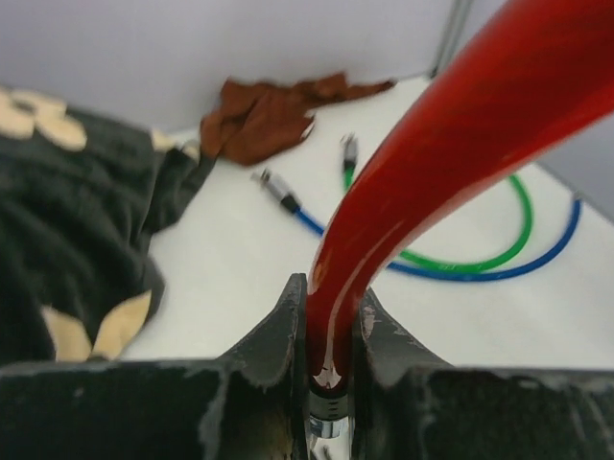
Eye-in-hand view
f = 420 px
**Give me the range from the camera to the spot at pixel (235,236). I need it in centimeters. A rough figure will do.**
About 55cm from the camera.

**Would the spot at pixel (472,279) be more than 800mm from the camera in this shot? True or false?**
false

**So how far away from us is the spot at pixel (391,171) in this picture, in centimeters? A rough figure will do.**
7cm from the camera.

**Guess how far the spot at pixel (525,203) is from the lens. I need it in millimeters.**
About 631mm.

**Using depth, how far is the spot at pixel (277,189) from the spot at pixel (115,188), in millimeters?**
Around 212mm, point to point.

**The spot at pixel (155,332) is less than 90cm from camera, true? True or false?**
true

